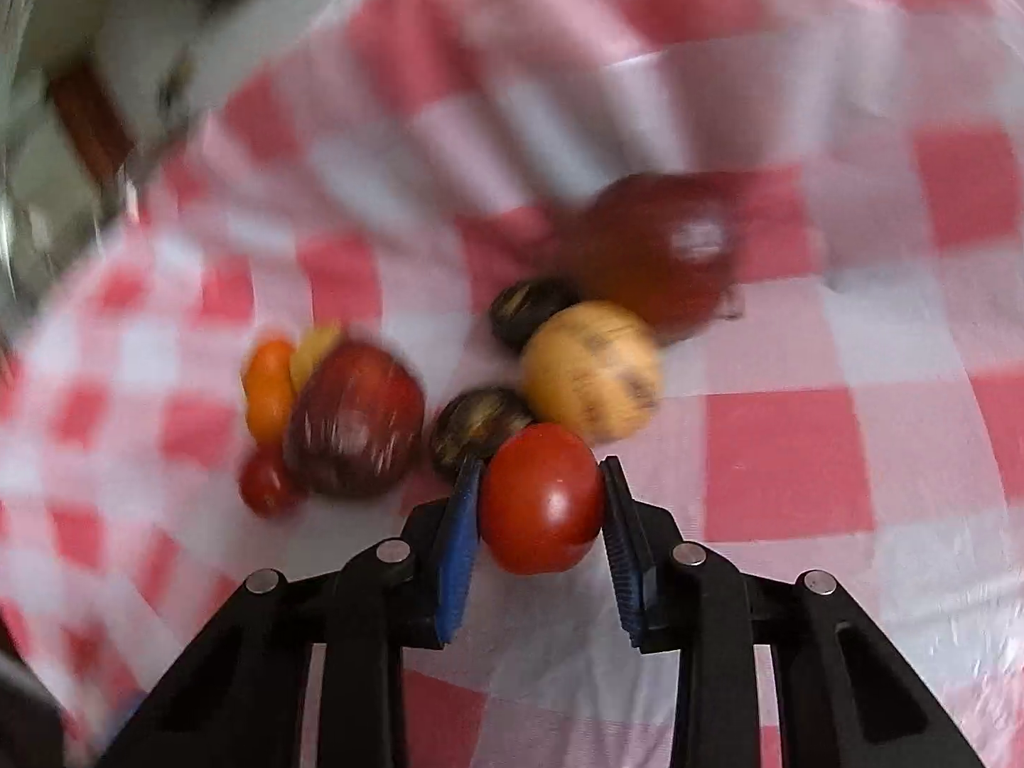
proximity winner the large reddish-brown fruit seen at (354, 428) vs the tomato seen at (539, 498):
The tomato
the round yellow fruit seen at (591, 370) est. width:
4 cm
